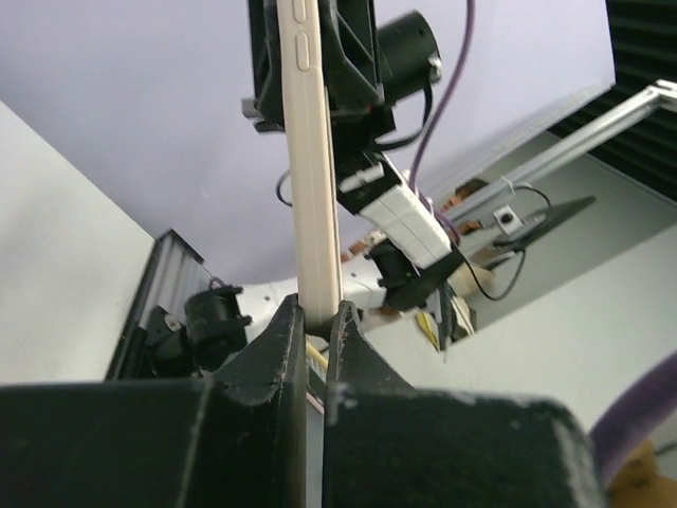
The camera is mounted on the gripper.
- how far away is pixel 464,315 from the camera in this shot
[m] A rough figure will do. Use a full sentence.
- Pixel 464,315 lies at roughly 2.81 meters from the camera.
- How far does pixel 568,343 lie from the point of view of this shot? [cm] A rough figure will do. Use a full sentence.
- Pixel 568,343 has a depth from the camera of 228 centimeters.
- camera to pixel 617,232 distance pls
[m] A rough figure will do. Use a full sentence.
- Along the camera's viewing axis, pixel 617,232 is 2.67 meters out.
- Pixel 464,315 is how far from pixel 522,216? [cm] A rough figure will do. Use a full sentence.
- In the real scene, pixel 522,216 and pixel 464,315 are separated by 208 centimeters, point to point.
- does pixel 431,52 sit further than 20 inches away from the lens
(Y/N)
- N.
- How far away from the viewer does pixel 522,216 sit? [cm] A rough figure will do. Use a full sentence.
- From where the picture was taken, pixel 522,216 is about 85 centimeters away.
